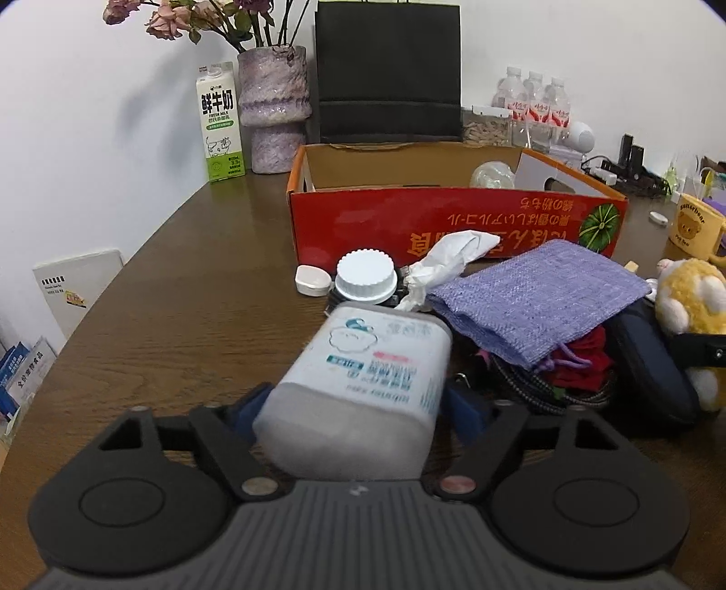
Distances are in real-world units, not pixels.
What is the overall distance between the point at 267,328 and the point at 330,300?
4.7 centimetres

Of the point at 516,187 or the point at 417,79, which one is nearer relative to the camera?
the point at 516,187

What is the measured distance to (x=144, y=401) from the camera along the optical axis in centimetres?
16.8

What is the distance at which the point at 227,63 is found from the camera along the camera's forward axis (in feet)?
1.58

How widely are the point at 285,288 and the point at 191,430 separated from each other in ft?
0.61

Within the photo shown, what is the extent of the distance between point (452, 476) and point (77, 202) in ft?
3.32

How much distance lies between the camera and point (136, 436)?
0.254 feet

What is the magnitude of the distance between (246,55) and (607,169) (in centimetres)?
86.7

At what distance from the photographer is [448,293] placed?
18.9 cm

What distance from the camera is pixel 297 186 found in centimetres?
26.2

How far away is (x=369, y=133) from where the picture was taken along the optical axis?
54.6 cm

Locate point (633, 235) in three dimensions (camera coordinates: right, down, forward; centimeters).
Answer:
(38.8, -9.7, 35.9)

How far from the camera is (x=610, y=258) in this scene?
30.2 cm

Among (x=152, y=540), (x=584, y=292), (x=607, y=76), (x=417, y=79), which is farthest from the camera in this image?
(x=607, y=76)

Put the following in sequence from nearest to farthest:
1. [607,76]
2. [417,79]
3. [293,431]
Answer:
[293,431], [417,79], [607,76]

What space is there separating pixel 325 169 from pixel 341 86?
0.665 feet

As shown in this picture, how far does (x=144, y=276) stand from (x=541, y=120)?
2.540 feet

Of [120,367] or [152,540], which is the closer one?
[152,540]

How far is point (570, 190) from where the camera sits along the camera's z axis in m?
0.34

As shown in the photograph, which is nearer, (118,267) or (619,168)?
(619,168)

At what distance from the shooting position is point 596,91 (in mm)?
575

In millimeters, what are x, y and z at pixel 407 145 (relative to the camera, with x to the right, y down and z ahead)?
(64, -215, 424)

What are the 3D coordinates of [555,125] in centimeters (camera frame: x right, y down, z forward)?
(43.5, -39.8, 59.1)
